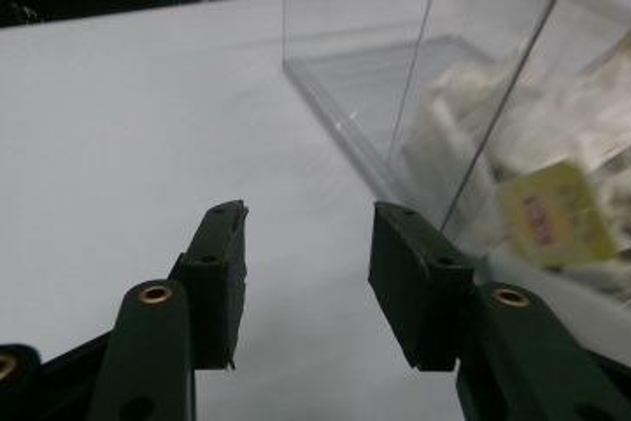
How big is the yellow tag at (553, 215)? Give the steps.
Actual span ~ 2.8 cm
Opposite edges: (537, 170), (570, 263)
Apparent span = sqrt((570 - 537)**2 + (263 - 170)**2) = 99 px
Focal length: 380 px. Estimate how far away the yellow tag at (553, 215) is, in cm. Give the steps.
Distance from the camera = focal length * actual span / apparent span = 380 * 2.8 / 99 = 10.7 cm
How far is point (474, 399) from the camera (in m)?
0.07
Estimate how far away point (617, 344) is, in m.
0.10
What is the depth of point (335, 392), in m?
0.13
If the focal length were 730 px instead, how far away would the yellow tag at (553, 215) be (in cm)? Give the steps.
Distance from the camera = focal length * actual span / apparent span = 730 * 2.8 / 99 = 20.6 cm
